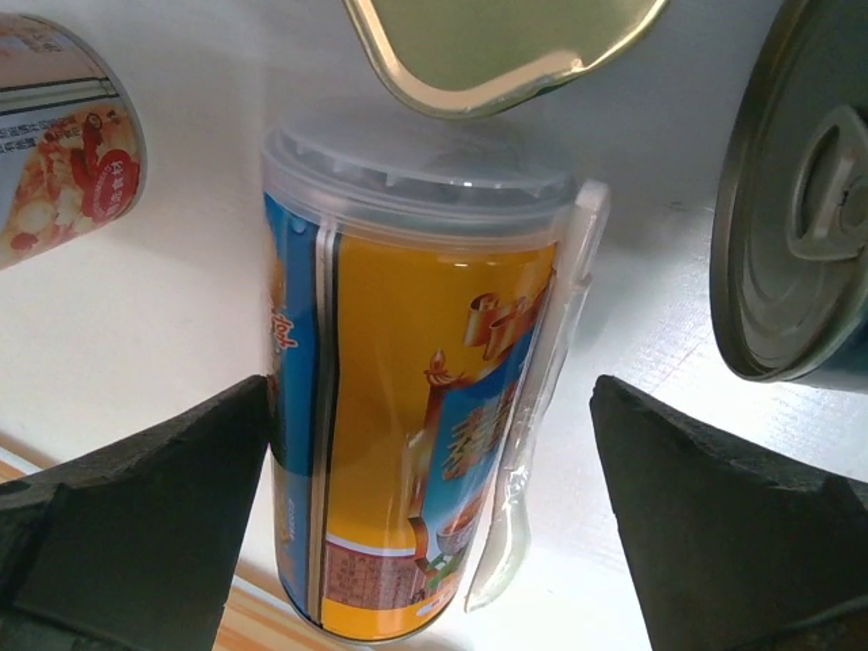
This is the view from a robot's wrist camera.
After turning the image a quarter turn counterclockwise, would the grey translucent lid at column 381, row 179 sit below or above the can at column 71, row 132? Above
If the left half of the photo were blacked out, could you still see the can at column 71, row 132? No
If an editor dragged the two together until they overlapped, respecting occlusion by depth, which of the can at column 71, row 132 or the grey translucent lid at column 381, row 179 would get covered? The can
